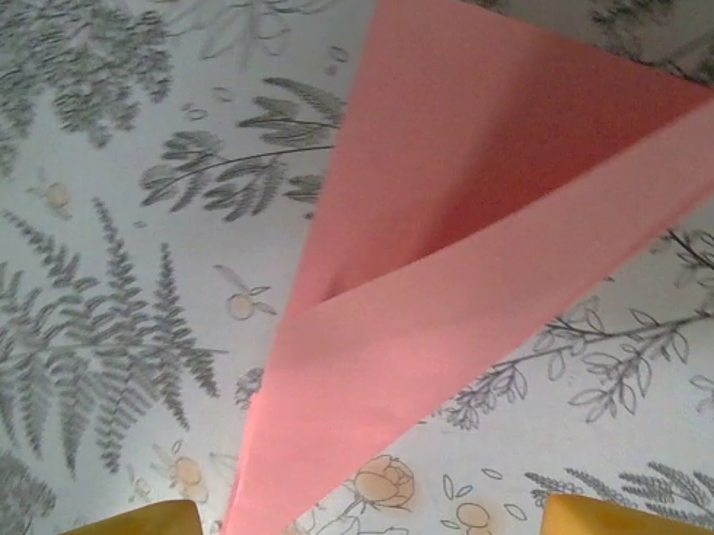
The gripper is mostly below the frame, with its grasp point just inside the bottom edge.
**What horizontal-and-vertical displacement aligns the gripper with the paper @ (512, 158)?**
1.2 inches right, 1.9 inches up

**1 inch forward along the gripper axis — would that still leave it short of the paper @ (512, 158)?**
yes

